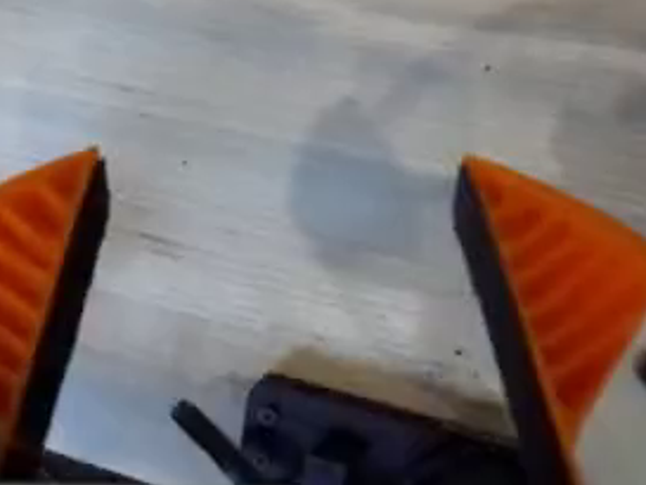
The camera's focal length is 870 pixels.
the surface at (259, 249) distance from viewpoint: 359 mm
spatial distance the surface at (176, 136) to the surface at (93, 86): 42 mm
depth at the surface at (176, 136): 354 mm
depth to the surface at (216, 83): 345 mm
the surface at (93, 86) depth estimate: 357 mm
